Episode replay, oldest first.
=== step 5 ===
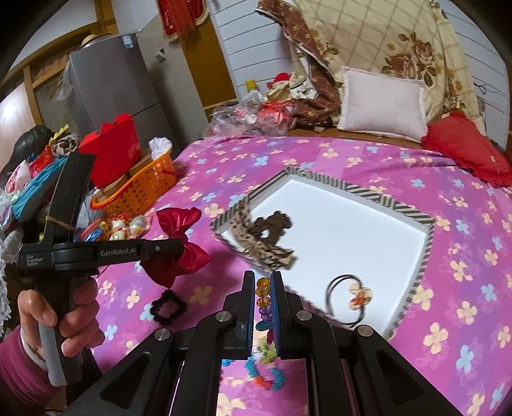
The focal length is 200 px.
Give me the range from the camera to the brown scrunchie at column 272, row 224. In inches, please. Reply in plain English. The camera is 12.8 inches from the brown scrunchie at column 272, row 224.
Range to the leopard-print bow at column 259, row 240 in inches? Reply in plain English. The camera is 12.4 inches from the leopard-print bow at column 259, row 240.
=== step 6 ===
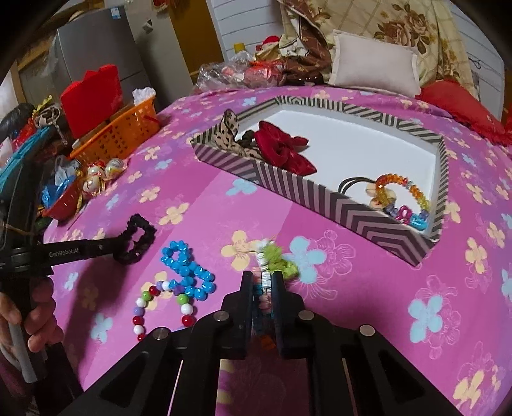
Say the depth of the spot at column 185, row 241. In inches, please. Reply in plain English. I'd say 7.6 inches.
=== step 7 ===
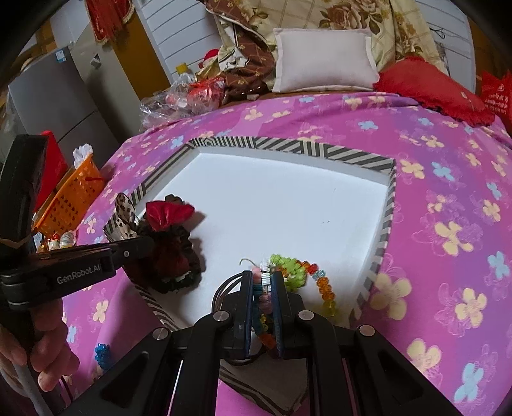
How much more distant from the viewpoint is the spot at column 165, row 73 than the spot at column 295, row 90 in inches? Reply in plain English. By about 9.9 inches.
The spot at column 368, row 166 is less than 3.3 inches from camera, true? nope
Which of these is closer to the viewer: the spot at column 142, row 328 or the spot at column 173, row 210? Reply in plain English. I'd say the spot at column 142, row 328.
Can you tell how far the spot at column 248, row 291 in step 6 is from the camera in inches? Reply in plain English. Looks like 4.0 inches.
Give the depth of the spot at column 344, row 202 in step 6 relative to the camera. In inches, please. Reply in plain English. The depth is 5.5 inches.
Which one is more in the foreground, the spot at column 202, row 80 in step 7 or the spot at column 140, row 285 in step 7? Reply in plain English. Going with the spot at column 140, row 285 in step 7.
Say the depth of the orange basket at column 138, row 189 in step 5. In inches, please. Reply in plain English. 19.9 inches, roughly.
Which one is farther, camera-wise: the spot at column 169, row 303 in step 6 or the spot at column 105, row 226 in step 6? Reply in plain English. The more distant is the spot at column 105, row 226 in step 6.
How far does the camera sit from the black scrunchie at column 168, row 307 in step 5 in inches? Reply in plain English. Its depth is about 11.1 inches.
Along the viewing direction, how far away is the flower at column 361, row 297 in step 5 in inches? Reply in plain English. It's roughly 8.4 inches from the lens.
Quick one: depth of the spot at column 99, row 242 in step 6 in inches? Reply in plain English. Estimated at 6.5 inches.
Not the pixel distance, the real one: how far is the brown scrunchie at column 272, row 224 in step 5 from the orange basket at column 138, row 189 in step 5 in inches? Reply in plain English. Straight line: 17.2 inches.
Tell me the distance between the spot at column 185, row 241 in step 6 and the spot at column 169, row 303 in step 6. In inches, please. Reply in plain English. Approximately 2.6 inches.
